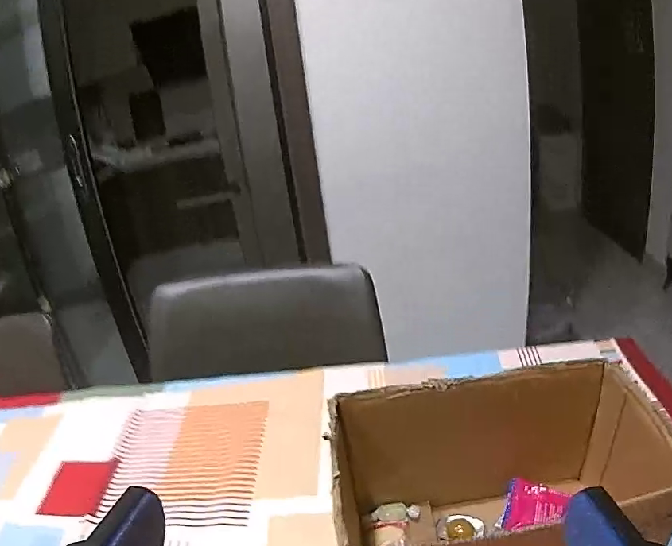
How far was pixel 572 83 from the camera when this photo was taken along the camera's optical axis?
119.59 inches

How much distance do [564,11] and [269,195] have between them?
2767mm

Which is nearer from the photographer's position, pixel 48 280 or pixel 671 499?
pixel 671 499

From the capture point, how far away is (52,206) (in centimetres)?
147.9

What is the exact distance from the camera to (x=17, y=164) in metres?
1.41

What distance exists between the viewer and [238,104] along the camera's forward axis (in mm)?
1467

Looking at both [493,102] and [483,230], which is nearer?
[493,102]

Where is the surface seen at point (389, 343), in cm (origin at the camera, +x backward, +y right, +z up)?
(-153.6, 16.9, -22.4)

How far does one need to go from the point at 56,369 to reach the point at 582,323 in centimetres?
200.7

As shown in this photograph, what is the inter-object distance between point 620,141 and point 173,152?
270.9 cm

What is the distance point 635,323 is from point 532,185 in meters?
1.07

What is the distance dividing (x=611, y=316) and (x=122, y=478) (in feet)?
6.97

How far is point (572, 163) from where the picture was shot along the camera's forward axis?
10.397 feet

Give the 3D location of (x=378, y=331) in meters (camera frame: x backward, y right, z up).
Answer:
(-0.706, 0.062, -0.085)

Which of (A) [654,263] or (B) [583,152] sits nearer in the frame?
(A) [654,263]

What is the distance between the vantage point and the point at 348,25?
1161mm

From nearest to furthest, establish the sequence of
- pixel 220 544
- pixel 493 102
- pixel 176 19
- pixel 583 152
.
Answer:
pixel 220 544 → pixel 493 102 → pixel 176 19 → pixel 583 152

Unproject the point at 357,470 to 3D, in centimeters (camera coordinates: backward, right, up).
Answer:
(-38.8, 1.7, -16.6)

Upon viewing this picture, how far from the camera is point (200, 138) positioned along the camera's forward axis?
115.27 inches

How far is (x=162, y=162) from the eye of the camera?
2853mm

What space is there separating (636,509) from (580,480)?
198mm

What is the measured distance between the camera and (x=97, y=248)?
1515mm

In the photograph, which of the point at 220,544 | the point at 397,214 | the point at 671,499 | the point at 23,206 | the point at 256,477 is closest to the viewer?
the point at 671,499
